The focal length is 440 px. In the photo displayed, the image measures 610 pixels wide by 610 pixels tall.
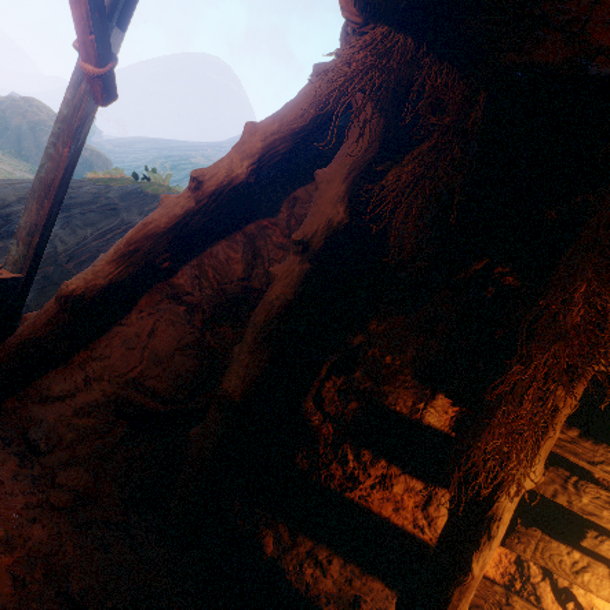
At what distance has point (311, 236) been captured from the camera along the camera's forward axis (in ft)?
10.8

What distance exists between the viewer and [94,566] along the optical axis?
119 inches

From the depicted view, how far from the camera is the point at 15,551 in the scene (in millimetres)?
2816

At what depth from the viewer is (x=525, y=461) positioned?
2887 millimetres

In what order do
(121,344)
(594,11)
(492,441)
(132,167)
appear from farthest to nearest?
(132,167), (121,344), (492,441), (594,11)

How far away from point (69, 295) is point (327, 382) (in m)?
2.31

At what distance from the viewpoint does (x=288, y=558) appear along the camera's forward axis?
4.08m

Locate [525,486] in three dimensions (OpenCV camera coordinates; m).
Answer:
(1.50, 1.23, 3.22)

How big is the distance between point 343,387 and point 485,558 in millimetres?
1529

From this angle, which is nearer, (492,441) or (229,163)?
(492,441)

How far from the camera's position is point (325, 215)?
3289mm

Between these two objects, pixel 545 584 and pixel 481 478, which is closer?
pixel 481 478

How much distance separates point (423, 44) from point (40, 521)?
404 cm

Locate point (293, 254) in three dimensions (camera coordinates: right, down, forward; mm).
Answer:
(-93, -403, 3372)

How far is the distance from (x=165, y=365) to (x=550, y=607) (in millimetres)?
3855

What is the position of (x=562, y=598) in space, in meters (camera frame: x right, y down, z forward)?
(2.14, 2.43, 4.01)

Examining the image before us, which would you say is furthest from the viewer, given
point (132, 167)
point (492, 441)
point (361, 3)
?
point (132, 167)

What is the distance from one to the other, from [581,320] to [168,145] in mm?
83192

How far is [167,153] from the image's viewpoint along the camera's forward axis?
6779 cm

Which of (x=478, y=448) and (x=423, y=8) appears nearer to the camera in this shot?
(x=423, y=8)

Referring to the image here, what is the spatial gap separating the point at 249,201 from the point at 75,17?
199 cm

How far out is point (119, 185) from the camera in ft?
23.7

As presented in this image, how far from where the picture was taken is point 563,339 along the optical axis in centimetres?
295
